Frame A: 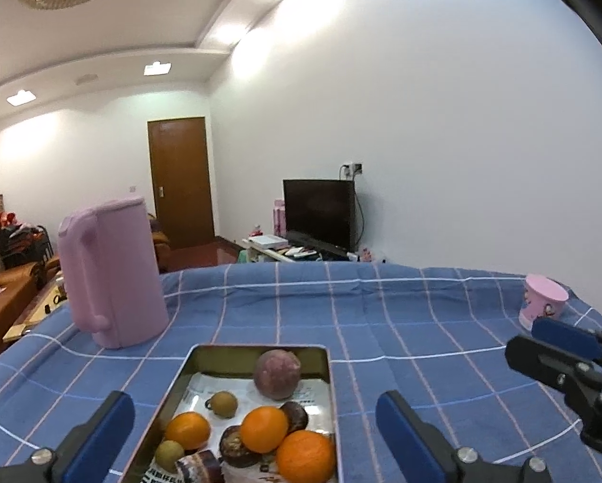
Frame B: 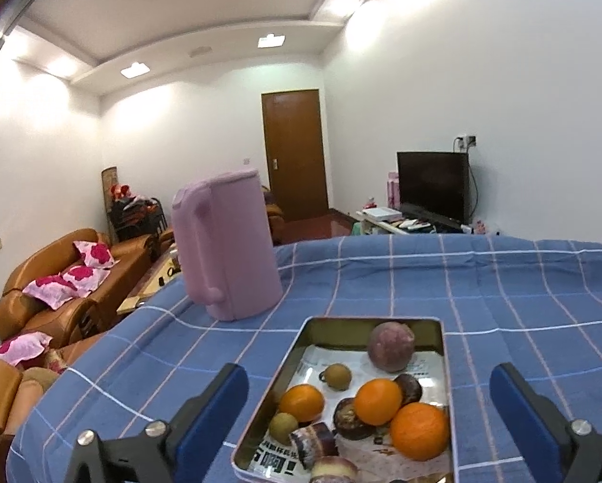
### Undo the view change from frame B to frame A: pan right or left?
left

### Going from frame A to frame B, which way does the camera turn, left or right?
left

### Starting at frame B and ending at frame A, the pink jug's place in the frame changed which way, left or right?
left

